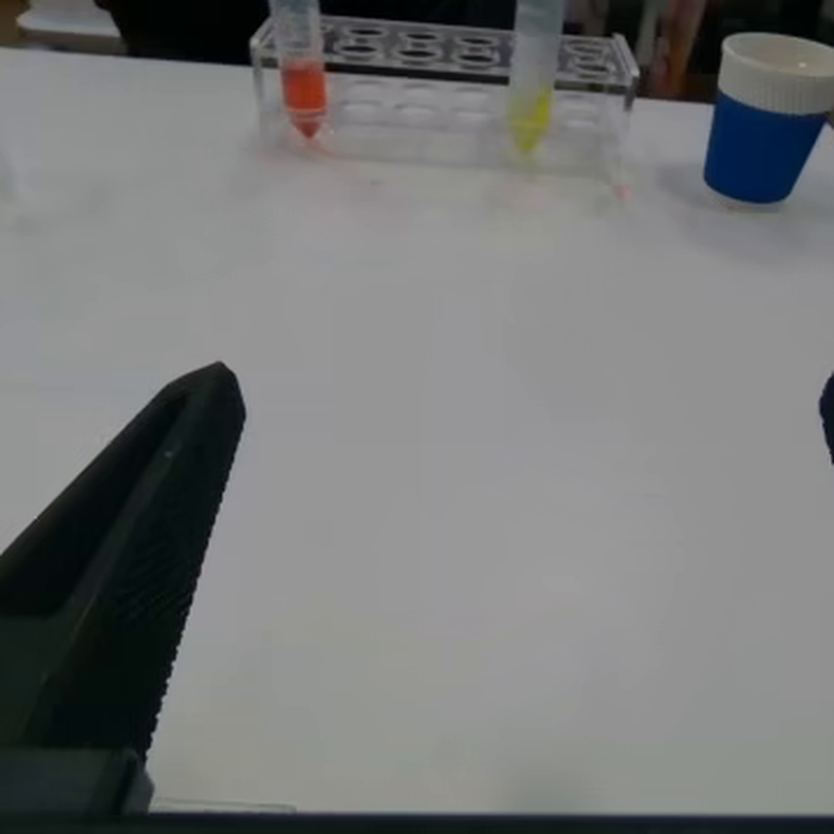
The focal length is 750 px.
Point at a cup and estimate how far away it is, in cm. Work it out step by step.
Location: (784, 72)
Endpoints: (713, 111), (821, 127)
Apparent span = √((821 - 713)² + (127 - 111)²) = 109 px
True span ≈ 6.5 cm
Distance from the camera = focal length × true span / apparent span = 750 × 6.5 / 109 = 44.7 cm
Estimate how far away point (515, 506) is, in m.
0.297
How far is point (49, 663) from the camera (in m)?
0.075
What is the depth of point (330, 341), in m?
0.364
